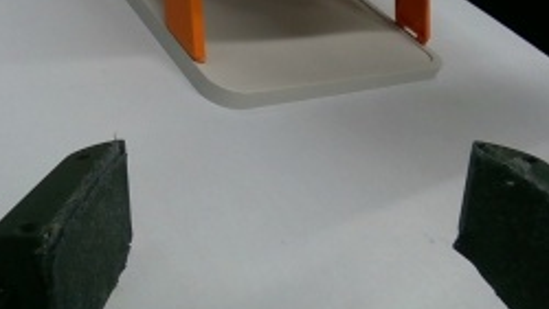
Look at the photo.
<question>Estimate the extra distance from the camera to the spot at pixel (453, 110) compared with the spot at pixel (339, 292). A rough figure will do. Tell me briefly.</question>
<answer>Roughly 17 cm.</answer>
<question>Range to the pale base plate seen at (306, 29)? A rough figure will do. Tell me briefly.</question>
<answer>Maybe 36 cm.</answer>
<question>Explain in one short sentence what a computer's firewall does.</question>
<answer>A firewall monitors network traffic and blocks connections that break its security rules.</answer>
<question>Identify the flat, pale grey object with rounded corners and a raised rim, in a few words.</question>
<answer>A tray or base plate</answer>
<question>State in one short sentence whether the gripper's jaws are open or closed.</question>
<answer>The gripper's jaws are open.</answer>
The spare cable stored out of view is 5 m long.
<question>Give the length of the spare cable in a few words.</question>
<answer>5 m</answer>
<question>Please report the distance between the lens and the spot at pixel (110, 16). A rough figure will do. Answer in a sentence.</question>
<answer>Its depth is about 29 cm.</answer>
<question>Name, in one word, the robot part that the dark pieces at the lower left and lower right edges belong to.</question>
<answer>Gripper</answer>
<question>What's the distance from my viewpoint to the spot at pixel (40, 169)? A rough figure will do. Answer in a sentence.</question>
<answer>It's roughly 19 cm from the lens.</answer>
